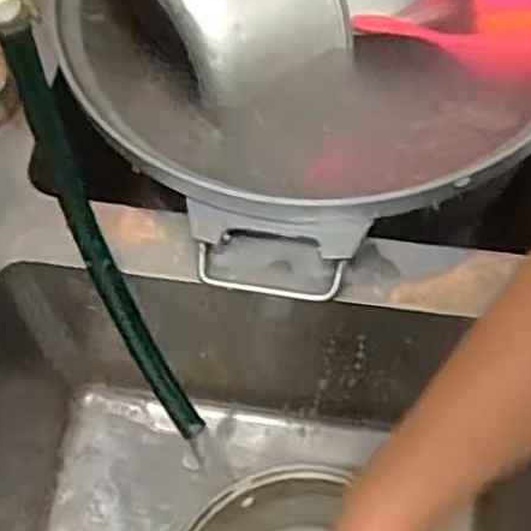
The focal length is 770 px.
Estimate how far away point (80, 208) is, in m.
0.535
